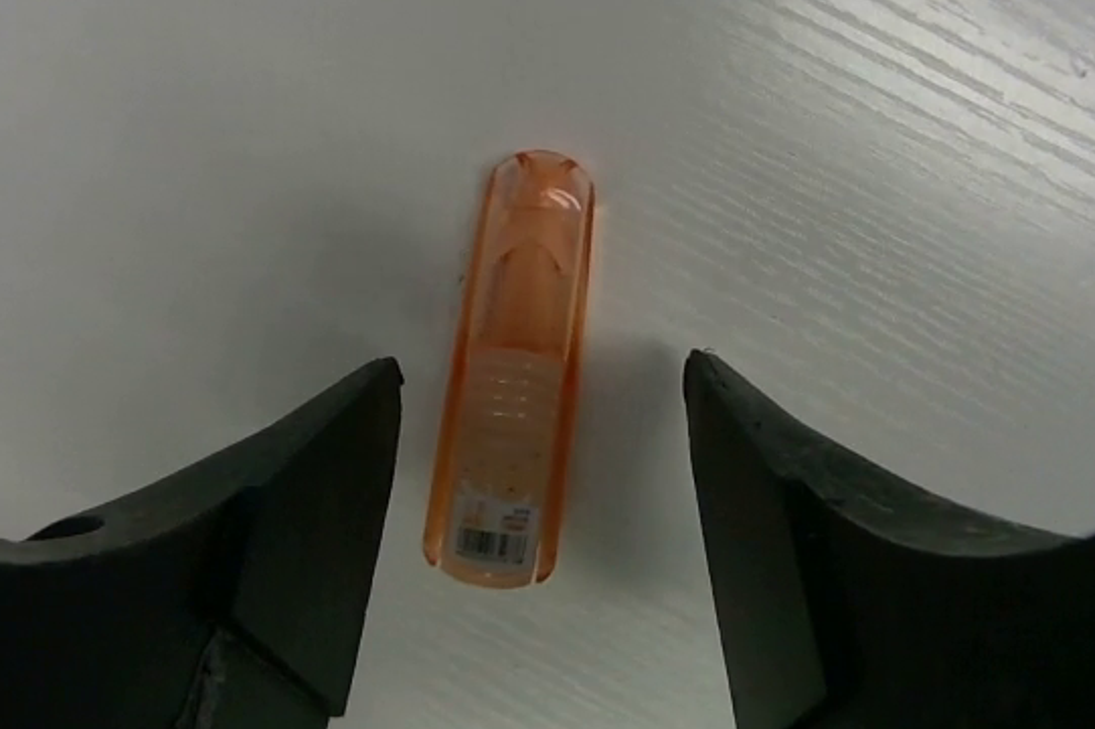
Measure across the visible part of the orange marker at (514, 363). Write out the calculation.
Real size: about 8.5 cm
Endpoints: (484, 585), (544, 152)
Size in the image = sqrt((544 - 484)^2 + (585 - 152)^2) = 437 px
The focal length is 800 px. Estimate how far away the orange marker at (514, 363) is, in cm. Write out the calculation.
Depth = focal length * real size / size in the image = 800 * 8.5 / 437 = 15.6 cm
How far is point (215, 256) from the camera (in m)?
0.166
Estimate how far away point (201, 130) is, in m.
0.163
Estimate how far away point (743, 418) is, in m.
0.108
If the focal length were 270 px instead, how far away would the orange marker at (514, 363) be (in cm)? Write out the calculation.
Depth = focal length * real size / size in the image = 270 * 8.5 / 437 = 5.3 cm
